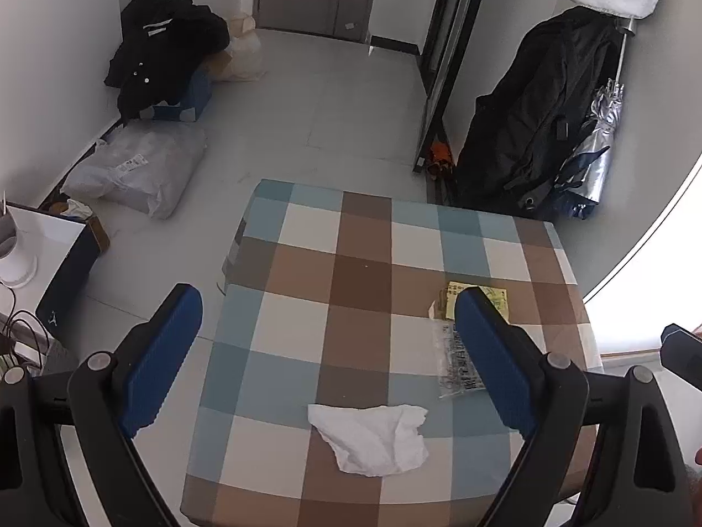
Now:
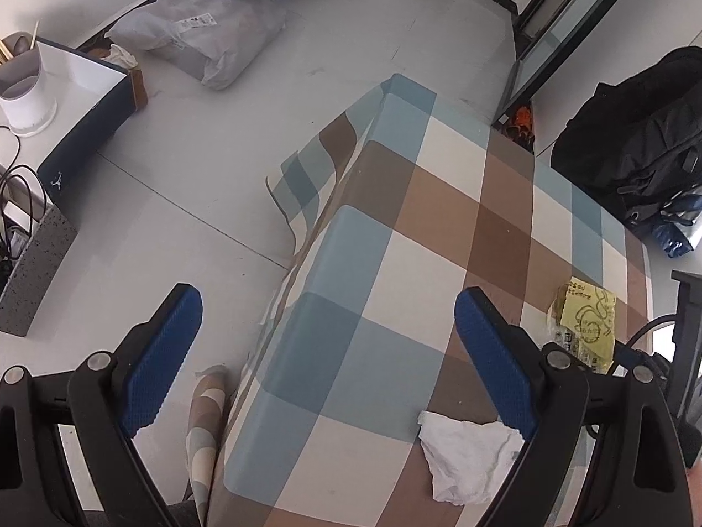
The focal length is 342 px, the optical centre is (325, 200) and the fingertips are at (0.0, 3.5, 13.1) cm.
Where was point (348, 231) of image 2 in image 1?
[232, 300]
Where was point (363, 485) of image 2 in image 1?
[280, 463]
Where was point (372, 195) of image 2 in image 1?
[246, 273]
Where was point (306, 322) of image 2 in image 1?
[214, 359]
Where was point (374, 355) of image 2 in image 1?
[265, 373]
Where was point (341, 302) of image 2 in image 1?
[234, 343]
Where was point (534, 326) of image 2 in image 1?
[411, 330]
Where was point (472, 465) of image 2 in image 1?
[369, 441]
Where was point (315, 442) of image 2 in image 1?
[236, 434]
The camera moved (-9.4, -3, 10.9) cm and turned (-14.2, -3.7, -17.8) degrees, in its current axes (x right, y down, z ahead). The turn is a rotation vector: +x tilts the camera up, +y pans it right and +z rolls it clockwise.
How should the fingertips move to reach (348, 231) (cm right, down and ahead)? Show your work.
In image 1: (232, 300)
Lens distortion: too large to triangulate
Depth ≈ 21.2 cm
Right of the camera = (x - centre x) * depth / focal length = (348 - 325) * 21.2 / 342 = 1.4 cm
Down from the camera = (y - centre y) * depth / focal length = (231 - 200) * 21.2 / 342 = 1.9 cm
Offset = (right, down, depth) - fingertips = (1.4, 1.9, 21.2) - (0.0, 3.5, 13.1) = (1.4, -1.6, 8.1) cm
Between the fingers? no
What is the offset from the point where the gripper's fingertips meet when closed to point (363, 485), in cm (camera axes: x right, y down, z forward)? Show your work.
In image 1: (280, 463)
Lens distortion: too large to triangulate
Depth ≈ 14.1 cm
Right of the camera ≈ 2.1 cm
Down from the camera ≈ 16.0 cm
Offset = (right, down, depth) - fingertips = (2.1, 16.0, 14.1) - (0.0, 3.5, 13.1) = (2.1, 12.5, 1.0) cm
Between the fingers? no
